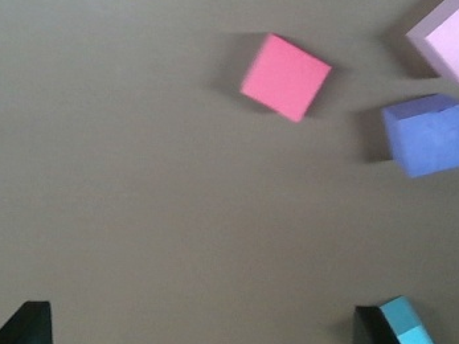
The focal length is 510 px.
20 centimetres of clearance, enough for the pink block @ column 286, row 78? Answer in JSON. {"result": true}
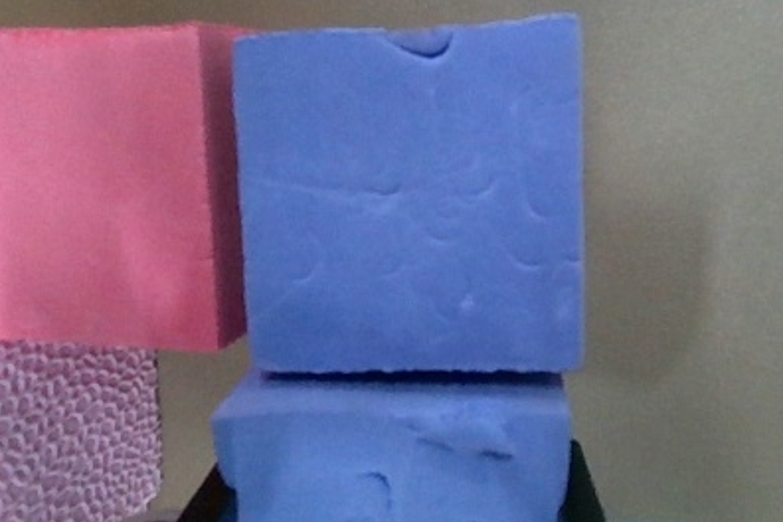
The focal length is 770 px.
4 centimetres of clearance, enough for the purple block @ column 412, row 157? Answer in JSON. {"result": false}
